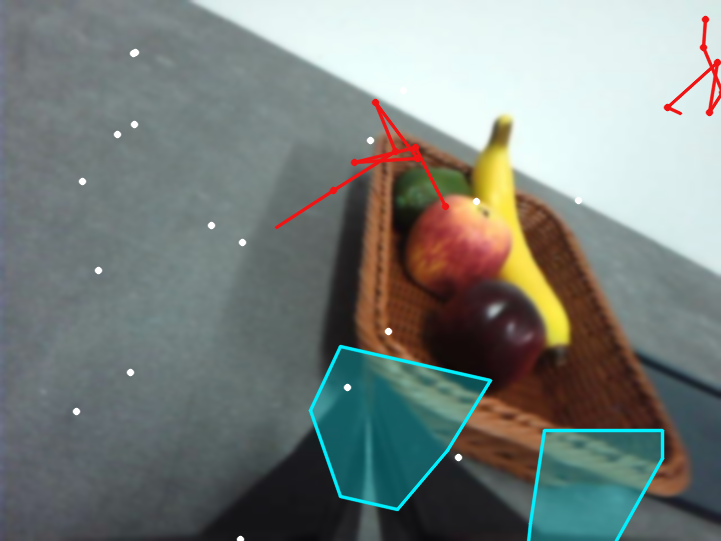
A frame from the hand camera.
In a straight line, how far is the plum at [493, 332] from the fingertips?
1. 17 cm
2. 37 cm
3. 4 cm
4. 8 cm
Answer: 1.
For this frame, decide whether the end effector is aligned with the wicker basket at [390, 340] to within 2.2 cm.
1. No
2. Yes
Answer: 1.
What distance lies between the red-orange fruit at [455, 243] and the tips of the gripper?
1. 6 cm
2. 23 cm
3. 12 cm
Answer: 2.
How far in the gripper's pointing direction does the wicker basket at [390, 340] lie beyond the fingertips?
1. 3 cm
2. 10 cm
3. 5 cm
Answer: 2.
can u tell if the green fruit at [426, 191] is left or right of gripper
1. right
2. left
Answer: 1.
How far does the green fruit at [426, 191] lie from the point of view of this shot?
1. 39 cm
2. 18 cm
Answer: 1.
